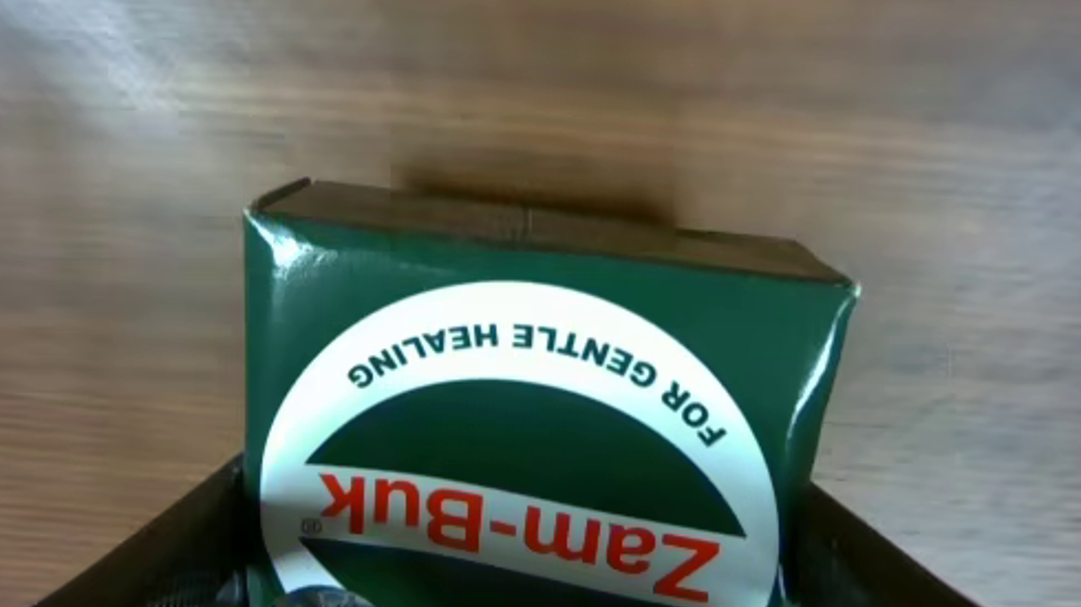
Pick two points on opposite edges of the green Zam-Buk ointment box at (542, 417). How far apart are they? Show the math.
Physical size ≈ 5.9 cm
Endpoints: (247, 391), (816, 443)
Apparent size = √((816 - 247)² + (443 - 391)²) = 571 px
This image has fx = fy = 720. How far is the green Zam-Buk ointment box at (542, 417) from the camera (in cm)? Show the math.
Depth = focal length · physical size / apparent size = 720 · 5.9 / 571 = 7.4 cm
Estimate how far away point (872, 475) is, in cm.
12.3
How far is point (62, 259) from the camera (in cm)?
11.9
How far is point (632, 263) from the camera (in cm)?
6.9
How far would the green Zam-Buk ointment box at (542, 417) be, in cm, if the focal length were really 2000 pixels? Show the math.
Depth = focal length · physical size / apparent size = 2000 · 5.9 / 571 = 20.7 cm
